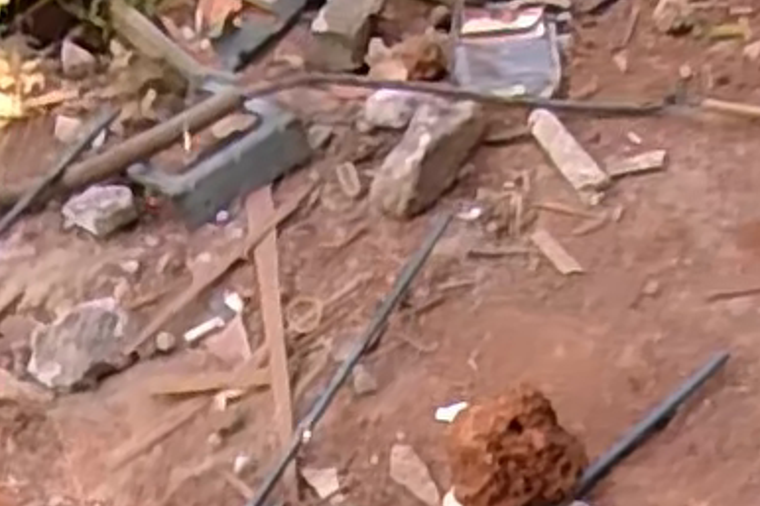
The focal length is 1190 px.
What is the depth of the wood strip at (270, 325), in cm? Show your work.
Endpoints: (259, 191), (285, 438)
Real size ≈ 17.7 cm
Size in pixels = √((285 - 259)² + (438 - 191)²) = 248 px
Depth = focal length × real size / size in pixels = 1190 × 17.7 / 248 = 84.9 cm
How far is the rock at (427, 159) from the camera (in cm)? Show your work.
Endpoints: (467, 101), (390, 218)
Real size ≈ 11.1 cm
Size in pixels = √((467 - 390)² + (218 - 101)²) = 140 px
Depth = focal length × real size / size in pixels = 1190 × 11.1 / 140 = 94.3 cm
